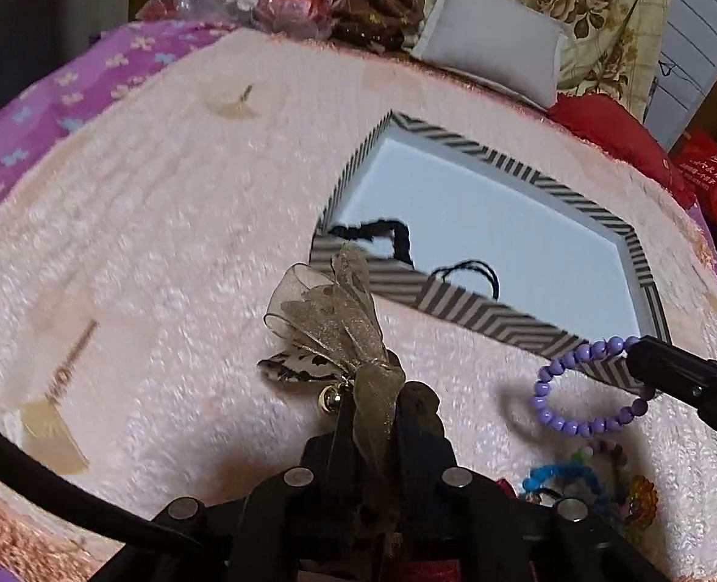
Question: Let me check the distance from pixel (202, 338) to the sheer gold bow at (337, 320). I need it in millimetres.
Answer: Approx. 114 millimetres

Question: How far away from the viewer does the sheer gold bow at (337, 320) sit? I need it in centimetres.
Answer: Approx. 14.1 centimetres

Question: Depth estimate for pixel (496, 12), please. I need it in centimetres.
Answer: Approx. 76.2 centimetres

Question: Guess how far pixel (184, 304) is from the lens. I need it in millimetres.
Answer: Approx. 223 millimetres

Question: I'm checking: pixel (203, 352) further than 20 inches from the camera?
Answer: No

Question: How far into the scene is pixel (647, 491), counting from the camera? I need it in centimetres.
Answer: Approx. 19.2 centimetres

